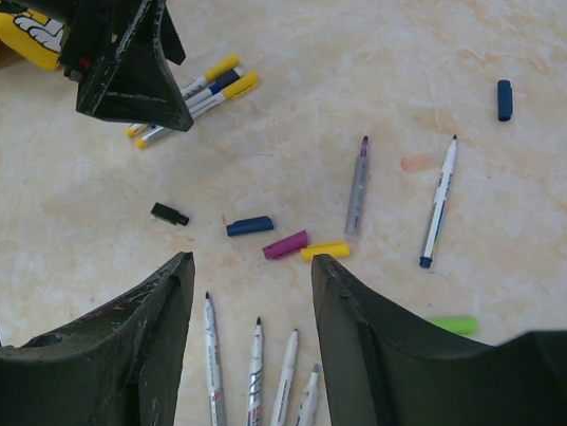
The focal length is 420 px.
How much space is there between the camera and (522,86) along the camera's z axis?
0.422 metres

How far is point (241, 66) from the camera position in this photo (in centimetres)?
43.9

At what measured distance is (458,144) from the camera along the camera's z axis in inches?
15.80

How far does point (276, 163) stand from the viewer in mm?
399

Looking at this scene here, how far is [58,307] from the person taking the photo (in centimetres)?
35.8

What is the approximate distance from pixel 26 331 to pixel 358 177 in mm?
325

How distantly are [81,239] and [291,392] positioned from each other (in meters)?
0.233

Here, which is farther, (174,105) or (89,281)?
(89,281)

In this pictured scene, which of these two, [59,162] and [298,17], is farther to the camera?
[298,17]

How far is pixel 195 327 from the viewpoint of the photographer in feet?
1.149

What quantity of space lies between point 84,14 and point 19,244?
0.242m

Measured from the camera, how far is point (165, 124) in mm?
310

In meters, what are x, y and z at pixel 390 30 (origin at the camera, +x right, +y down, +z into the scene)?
(0.116, -0.199, 0.449)

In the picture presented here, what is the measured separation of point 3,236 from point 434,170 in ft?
1.357

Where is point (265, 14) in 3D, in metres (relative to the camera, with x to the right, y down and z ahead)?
(-0.020, -0.225, 0.462)

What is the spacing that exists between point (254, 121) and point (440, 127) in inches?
7.19

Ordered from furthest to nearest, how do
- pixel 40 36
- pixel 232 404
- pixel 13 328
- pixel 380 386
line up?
pixel 40 36
pixel 13 328
pixel 232 404
pixel 380 386

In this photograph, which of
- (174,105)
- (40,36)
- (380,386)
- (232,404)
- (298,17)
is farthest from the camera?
(298,17)

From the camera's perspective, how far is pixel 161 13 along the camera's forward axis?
0.231m

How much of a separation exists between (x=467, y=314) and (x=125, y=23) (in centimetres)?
33.3

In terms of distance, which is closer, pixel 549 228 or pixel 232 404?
pixel 232 404

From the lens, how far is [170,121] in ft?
1.015

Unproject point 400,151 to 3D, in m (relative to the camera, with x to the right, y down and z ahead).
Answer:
(0.112, -0.059, 0.400)
